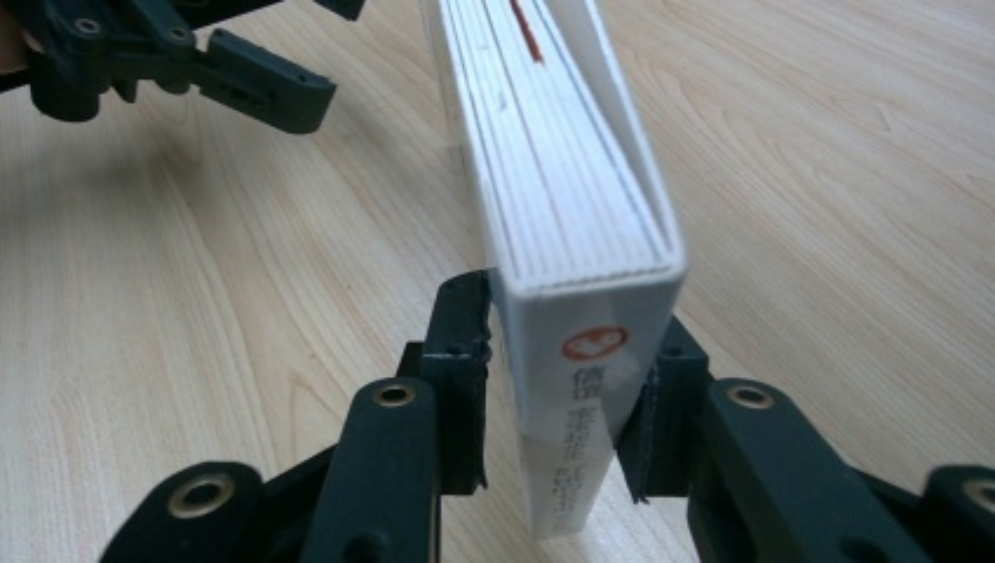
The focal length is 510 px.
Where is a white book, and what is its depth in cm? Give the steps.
Pixel: (585, 245)
Edges: (498, 267), (677, 230)
Size in pixels = √((677 - 498)² + (267 - 230)²) = 183 px
Real size ≈ 1.9 cm
Depth = focal length · real size / size in pixels = 510 · 1.9 / 183 = 5.3 cm
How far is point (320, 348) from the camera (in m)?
0.188
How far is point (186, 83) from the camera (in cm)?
15.8
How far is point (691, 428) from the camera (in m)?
0.075
